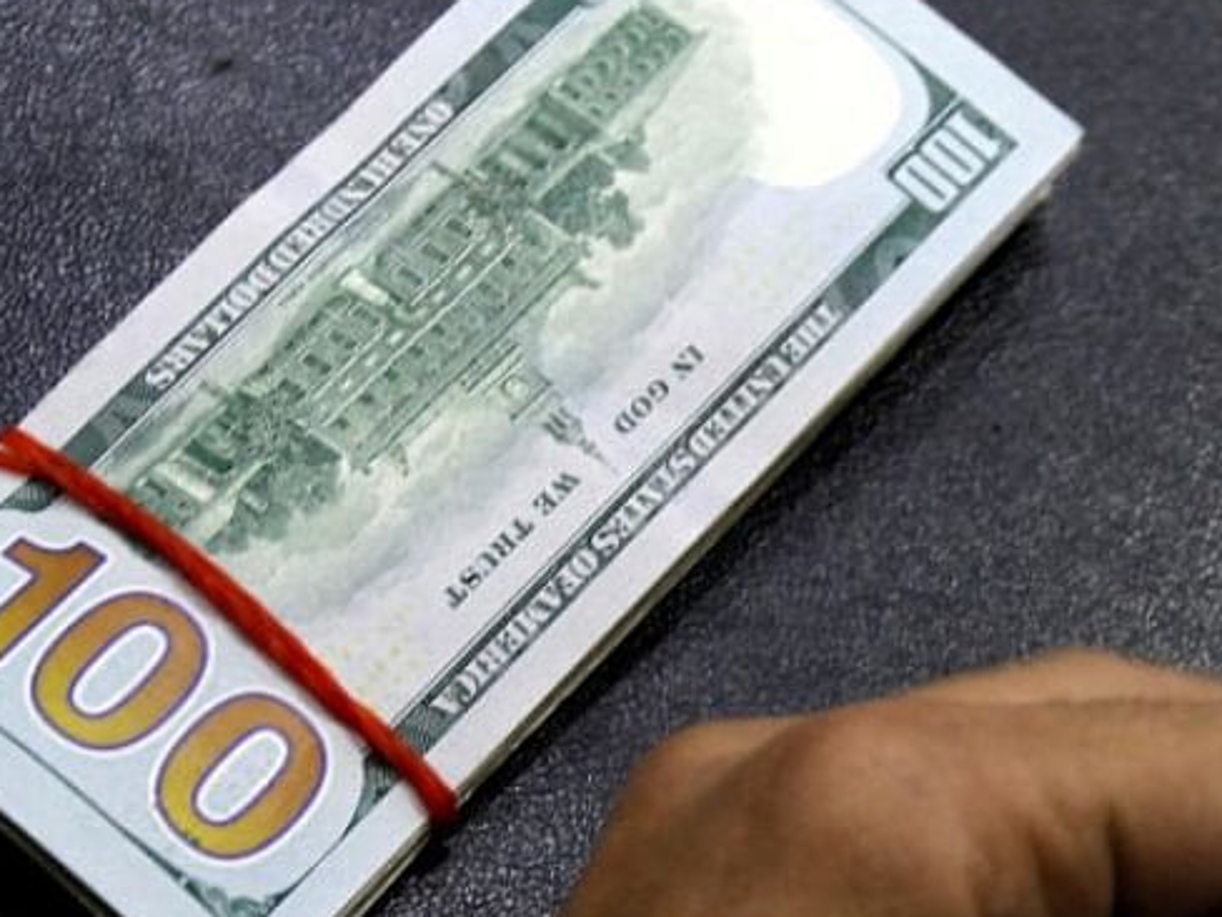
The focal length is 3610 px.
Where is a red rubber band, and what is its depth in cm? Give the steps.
Location: (224, 602)
Endpoints: (6, 429), (449, 790)
Size in pixels = √((449 - 6)² + (790 - 429)²) = 571 px
True size ≈ 6.3 cm
Distance from the camera = focal length × true size / size in pixels = 3610 × 6.3 / 571 = 39.8 cm
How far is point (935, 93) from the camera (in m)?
0.423
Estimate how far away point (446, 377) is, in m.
0.408
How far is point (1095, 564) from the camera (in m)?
0.411
